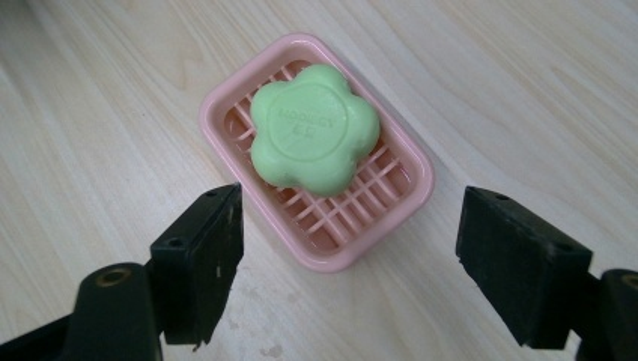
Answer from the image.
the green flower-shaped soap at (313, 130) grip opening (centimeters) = 6.3
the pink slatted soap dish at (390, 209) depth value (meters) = 0.168
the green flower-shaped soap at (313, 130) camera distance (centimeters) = 15.3
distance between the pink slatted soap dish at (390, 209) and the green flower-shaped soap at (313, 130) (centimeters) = 5.7
